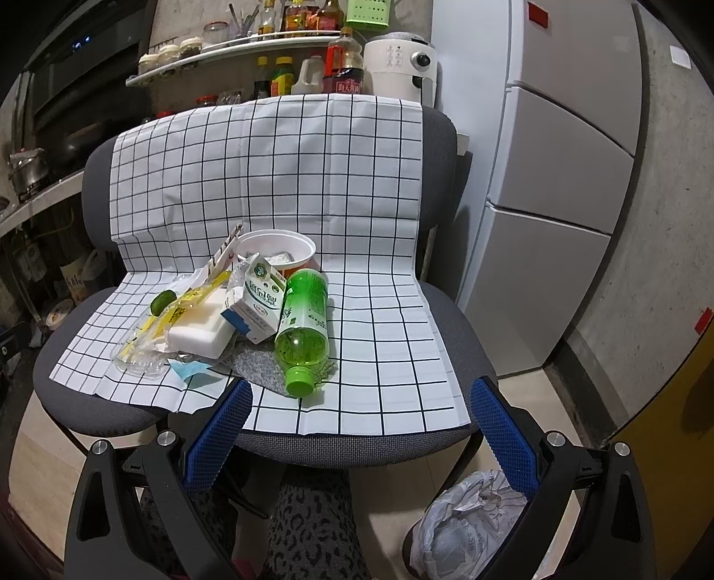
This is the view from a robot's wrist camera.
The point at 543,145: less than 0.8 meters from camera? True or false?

True

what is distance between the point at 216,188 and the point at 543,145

0.648 meters

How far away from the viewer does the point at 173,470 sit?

0.052 meters

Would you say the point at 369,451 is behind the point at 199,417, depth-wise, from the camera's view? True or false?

True

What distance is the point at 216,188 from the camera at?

0.438 meters

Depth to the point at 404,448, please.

0.271 meters

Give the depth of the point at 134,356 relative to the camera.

0.305 meters

